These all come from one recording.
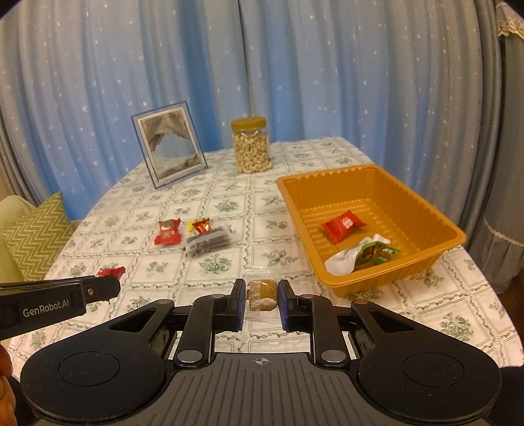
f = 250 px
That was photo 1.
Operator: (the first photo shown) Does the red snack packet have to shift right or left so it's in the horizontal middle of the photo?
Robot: Left.
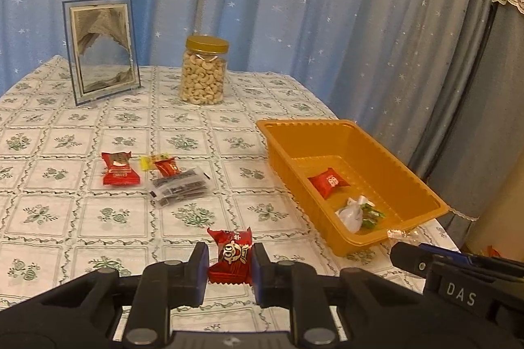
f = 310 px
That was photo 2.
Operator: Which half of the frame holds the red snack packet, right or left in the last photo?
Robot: Left.
